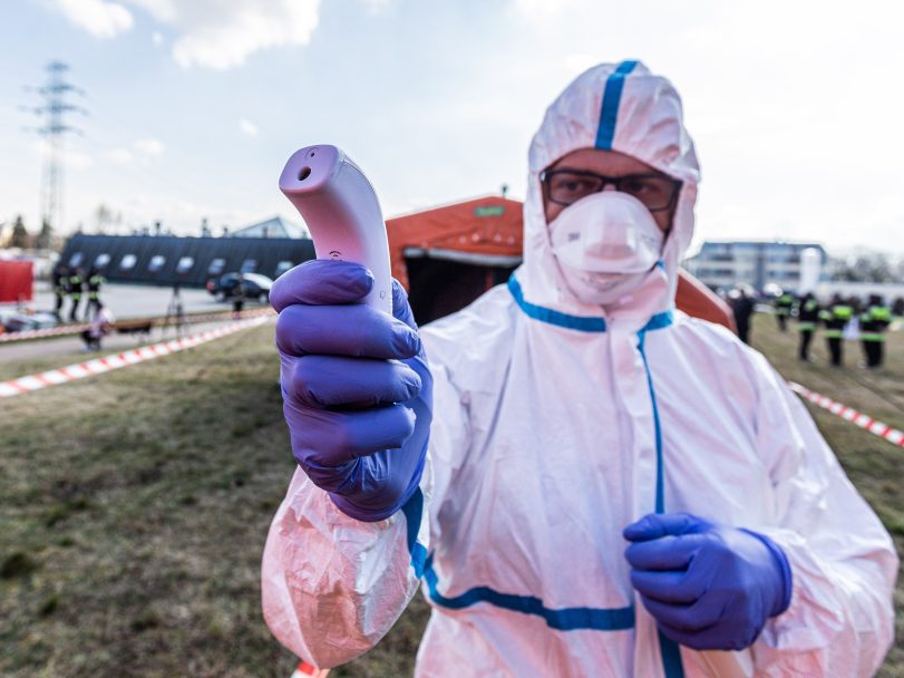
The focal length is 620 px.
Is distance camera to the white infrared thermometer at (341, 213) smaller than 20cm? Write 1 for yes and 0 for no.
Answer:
0
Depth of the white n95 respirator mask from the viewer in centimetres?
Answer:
54.7
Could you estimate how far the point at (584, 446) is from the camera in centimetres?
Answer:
52.3
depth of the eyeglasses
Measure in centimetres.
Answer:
60.7
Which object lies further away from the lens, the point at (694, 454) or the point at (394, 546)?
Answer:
point at (694, 454)
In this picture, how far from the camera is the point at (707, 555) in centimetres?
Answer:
46.8
